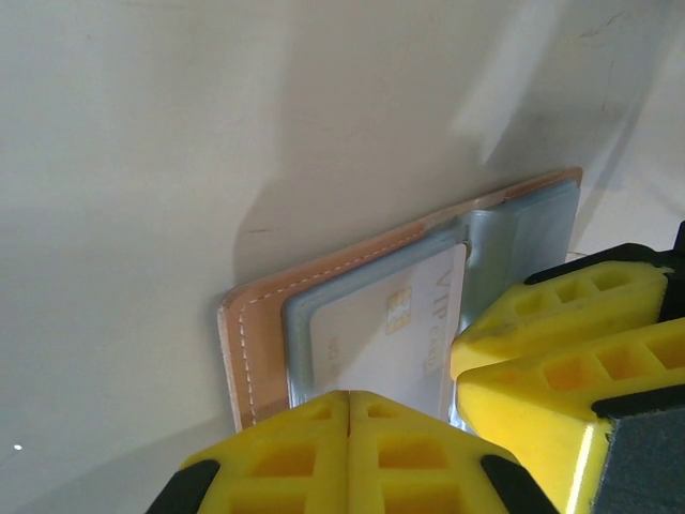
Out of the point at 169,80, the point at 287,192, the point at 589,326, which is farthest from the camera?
the point at 589,326

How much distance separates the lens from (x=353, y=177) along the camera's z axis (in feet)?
0.310

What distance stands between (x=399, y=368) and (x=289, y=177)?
60mm

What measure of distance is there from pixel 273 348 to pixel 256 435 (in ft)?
0.060

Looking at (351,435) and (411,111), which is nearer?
(351,435)

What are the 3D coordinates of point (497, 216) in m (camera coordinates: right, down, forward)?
(0.046, -0.012, 0.126)

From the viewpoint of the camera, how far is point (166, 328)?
75mm

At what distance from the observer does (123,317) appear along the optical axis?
0.228ft

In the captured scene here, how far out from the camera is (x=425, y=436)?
71 millimetres

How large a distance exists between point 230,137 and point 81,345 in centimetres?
4.2

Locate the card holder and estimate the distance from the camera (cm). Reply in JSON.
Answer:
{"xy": [244, 354], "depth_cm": 8.1}

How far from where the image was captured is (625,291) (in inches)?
4.62

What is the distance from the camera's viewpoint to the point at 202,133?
69 mm

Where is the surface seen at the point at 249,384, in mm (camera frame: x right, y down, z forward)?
(-19, 26, 84)

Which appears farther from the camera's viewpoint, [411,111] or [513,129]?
[513,129]

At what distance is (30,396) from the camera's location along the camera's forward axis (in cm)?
6.4

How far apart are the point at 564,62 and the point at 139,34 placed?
0.460ft

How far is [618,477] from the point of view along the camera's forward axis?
9.0 cm

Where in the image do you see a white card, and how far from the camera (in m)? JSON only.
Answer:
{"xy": [401, 322], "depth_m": 0.107}
